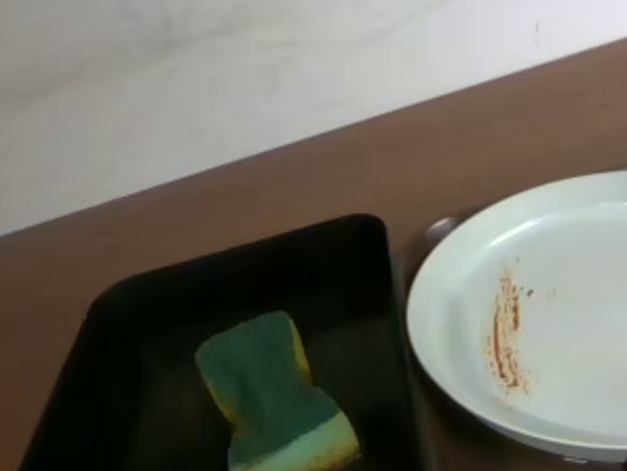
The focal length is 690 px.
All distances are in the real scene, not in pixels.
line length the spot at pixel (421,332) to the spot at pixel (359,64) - 0.324 metres
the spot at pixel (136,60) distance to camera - 0.594 metres
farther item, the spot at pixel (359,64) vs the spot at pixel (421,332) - the spot at pixel (359,64)
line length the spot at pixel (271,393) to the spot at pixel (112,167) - 0.396 metres
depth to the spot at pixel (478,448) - 0.291 metres
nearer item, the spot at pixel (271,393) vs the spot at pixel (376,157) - the spot at pixel (271,393)
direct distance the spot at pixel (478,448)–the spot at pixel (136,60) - 0.449 metres
